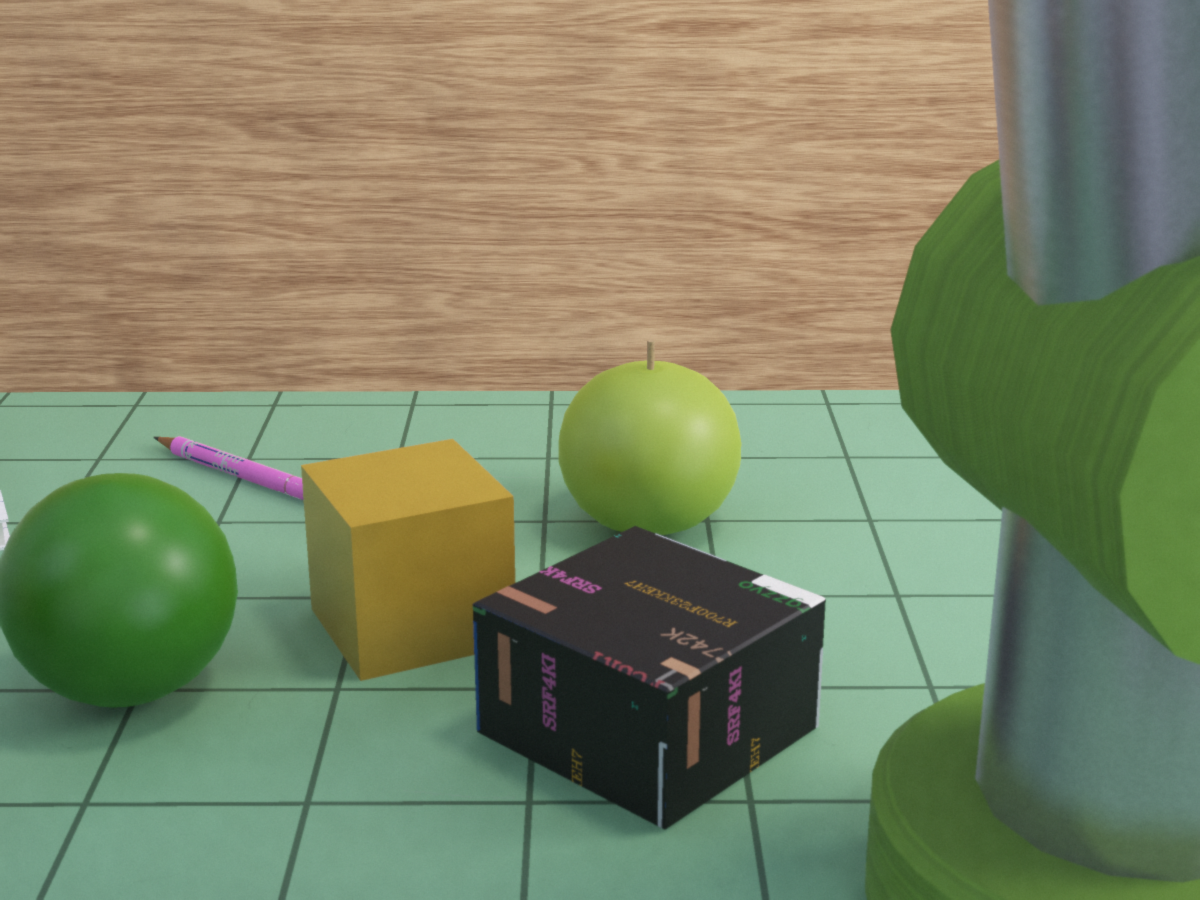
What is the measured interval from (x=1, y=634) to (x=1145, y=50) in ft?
1.28

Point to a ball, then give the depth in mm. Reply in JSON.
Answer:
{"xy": [116, 589], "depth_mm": 454}

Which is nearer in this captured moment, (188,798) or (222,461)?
(188,798)

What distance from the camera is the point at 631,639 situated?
1.448 feet

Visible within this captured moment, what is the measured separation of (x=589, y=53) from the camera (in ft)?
3.19

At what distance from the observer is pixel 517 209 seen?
3.302 feet

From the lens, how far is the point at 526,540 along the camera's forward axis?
59.4 centimetres

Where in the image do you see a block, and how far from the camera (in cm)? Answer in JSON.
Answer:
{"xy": [405, 553], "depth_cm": 49.6}

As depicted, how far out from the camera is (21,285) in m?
1.02

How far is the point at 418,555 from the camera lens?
49.8 centimetres

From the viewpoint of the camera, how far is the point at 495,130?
98.8 cm

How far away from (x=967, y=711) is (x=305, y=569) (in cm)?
24.4

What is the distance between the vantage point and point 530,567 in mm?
574

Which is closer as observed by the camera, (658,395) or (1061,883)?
(1061,883)

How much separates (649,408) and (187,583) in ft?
0.56

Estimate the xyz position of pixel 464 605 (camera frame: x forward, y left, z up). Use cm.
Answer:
(51.1, 4.1, -4.7)

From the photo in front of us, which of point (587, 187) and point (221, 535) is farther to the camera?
point (587, 187)

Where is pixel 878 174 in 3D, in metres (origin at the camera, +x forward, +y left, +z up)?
(1.000, -0.164, 0.162)
